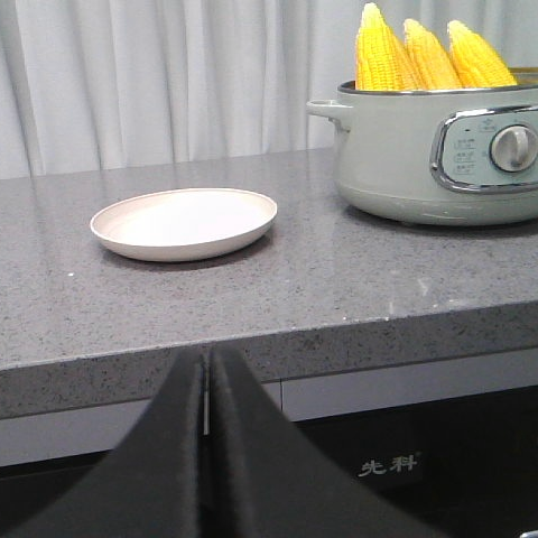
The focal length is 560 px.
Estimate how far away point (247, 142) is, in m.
1.00
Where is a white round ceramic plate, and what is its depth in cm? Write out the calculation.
Location: (183, 224)
Opposite edges: (95, 234), (275, 214)
Span in pixels = √((275 − 95)² + (234 − 214)²) = 181 px
Physical span ≈ 18.6 cm
Depth = focal length × physical span ÷ span in pixels = 560 × 18.6 ÷ 181 = 57.5 cm
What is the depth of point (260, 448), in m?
0.08
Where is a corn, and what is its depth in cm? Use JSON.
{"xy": [481, 67], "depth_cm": 62.1}
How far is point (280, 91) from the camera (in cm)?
95.9
